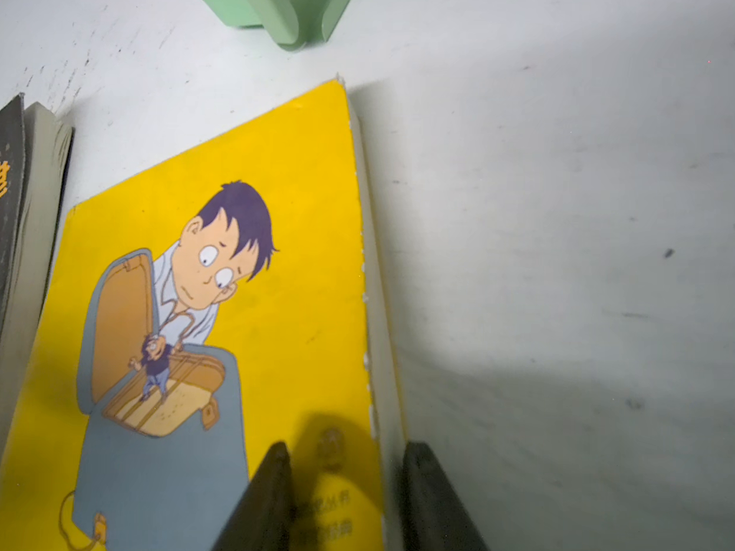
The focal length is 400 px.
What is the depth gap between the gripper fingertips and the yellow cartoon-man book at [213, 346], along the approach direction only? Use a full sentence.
The fingertips would draw level with the yellow cartoon-man book at [213, 346] after a forward move of 29 millimeters.
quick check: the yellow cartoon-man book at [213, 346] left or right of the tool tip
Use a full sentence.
To bring the tool in line with the yellow cartoon-man book at [213, 346], nudge it left.
